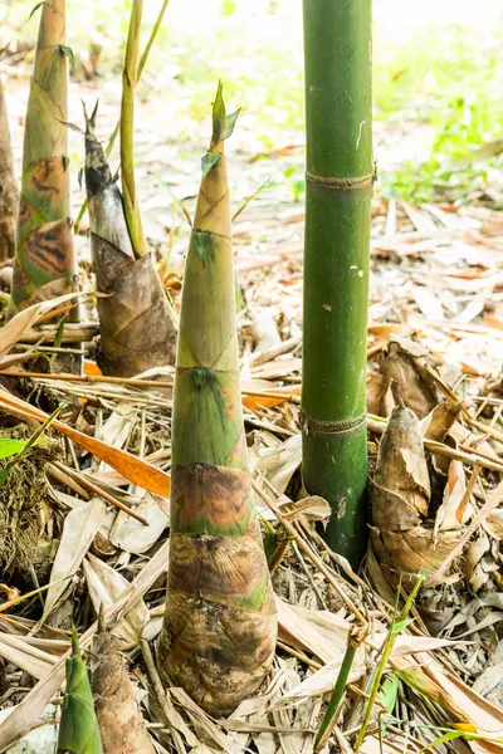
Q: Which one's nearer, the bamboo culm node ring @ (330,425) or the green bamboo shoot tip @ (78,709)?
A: It's the green bamboo shoot tip.
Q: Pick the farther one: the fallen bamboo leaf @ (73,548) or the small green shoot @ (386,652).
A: The fallen bamboo leaf is further away.
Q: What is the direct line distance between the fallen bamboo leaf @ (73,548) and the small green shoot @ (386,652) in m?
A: Just about 0.36 m.
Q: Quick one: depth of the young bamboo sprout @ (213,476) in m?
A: It's about 1.15 m away.
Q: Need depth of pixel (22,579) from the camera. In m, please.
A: Roughly 1.35 m.
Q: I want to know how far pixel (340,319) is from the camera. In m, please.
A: It's 1.32 m away.
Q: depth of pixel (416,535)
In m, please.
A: 1.39 m from the camera.
